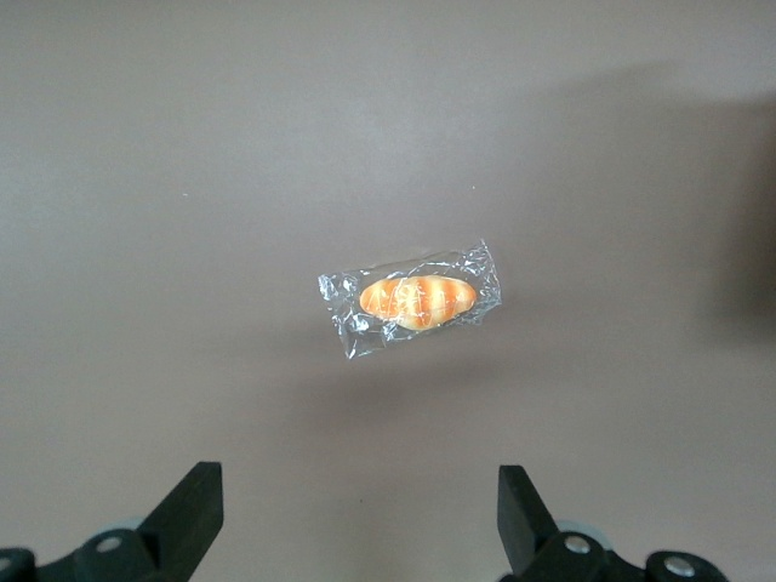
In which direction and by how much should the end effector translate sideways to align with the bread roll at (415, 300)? About 4.1 centimetres to the right.
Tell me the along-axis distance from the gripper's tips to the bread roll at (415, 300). 37.0 centimetres in the pointing direction.
